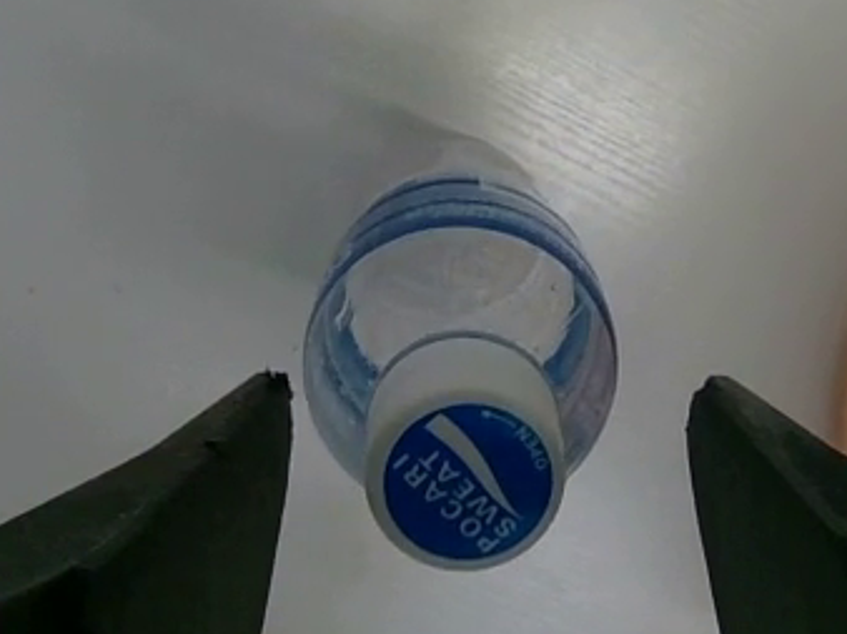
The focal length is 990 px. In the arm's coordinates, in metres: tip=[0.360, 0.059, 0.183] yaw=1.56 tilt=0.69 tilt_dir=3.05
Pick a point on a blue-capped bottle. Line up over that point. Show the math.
Blue-capped bottle: at (457, 342)
Where the gripper would land: (488, 395)
Error right in the image ~ -0.005 m
Error up in the image ~ 0.008 m
Image right, in the arm's axes = (cos(yaw), sin(yaw)) = (cos(1.56), sin(1.56)) = (0.011, 1.000)
Image up, in the arm's axes = (-sin(yaw), cos(yaw)) = (-1.000, 0.011)
Move = error right * image right + error up * image up = -0.005 * (0.011, 1.000) + 0.008 * (-1.000, 0.011) = (-0.008, -0.005) m
Goal = tip + move = (0.360, 0.059) + (-0.008, -0.005) = (0.352, 0.054) m
Length of the move = sqrt((-0.008)**2 + (-0.005)**2) = 0.009 m
Lined up already (within 0.02 m)? 0.009 < 0.02, so yes
